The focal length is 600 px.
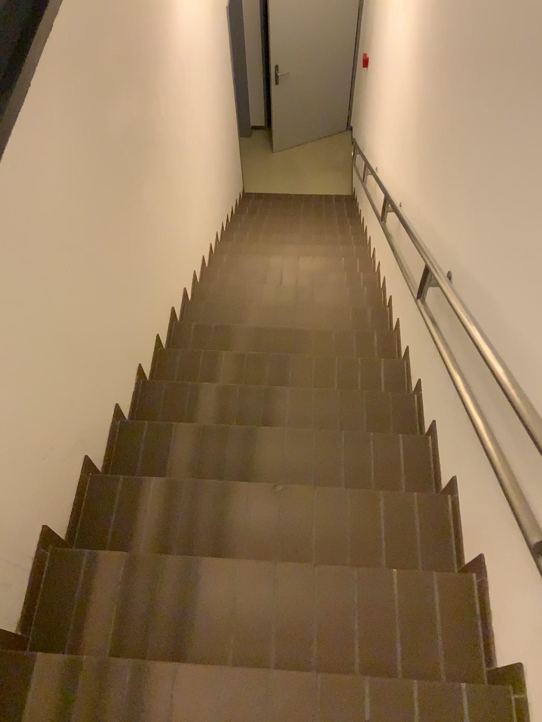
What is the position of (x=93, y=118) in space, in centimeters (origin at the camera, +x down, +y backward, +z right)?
(-76, -193, -57)

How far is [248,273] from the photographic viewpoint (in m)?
4.05

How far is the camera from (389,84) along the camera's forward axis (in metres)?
3.60

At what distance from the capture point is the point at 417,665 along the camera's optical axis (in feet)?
4.85

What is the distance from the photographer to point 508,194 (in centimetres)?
144

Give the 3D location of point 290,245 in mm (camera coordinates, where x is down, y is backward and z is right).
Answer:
(-848, -4672, 164)

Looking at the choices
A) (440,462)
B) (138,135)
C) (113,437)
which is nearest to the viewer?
(440,462)

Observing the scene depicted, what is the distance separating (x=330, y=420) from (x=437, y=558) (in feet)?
2.51

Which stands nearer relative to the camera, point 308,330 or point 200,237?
point 308,330

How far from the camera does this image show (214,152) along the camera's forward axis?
14.8 feet

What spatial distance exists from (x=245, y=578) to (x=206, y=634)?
0.17 meters

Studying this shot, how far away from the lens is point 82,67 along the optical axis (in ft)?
5.97

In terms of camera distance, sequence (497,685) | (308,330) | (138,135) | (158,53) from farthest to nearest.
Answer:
(308,330), (158,53), (138,135), (497,685)

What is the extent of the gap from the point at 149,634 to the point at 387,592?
2.05 ft

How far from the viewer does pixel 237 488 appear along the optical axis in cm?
192

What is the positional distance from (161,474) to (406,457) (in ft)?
2.90

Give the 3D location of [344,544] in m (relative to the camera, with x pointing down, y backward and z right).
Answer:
(0.58, -1.82, 0.23)

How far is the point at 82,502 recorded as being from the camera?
1.87 meters

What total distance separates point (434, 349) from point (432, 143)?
0.83m

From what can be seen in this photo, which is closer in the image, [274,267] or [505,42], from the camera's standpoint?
[505,42]

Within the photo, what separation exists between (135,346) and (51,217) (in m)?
0.99

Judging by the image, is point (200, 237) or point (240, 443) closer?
point (240, 443)

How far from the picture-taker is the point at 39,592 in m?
1.57
